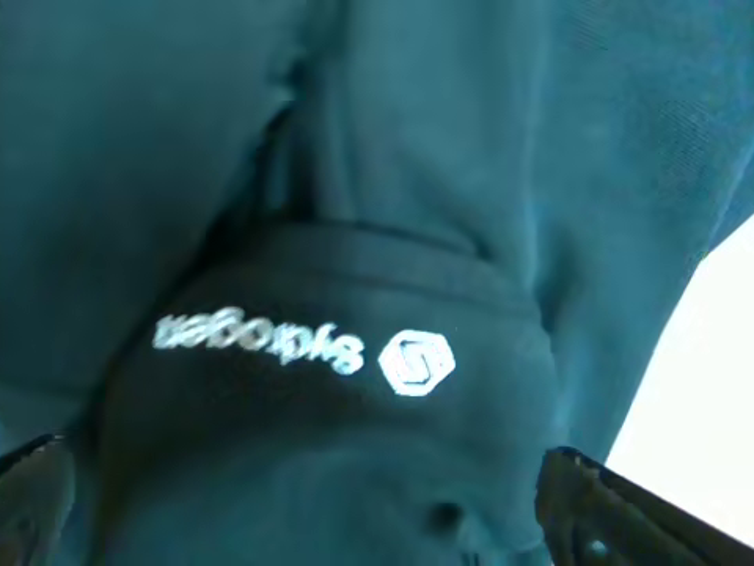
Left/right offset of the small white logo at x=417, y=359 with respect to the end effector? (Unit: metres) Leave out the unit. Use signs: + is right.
0.028
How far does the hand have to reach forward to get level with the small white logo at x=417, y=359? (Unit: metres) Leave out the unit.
0.036
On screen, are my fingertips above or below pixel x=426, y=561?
above
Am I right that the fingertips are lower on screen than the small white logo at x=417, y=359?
yes
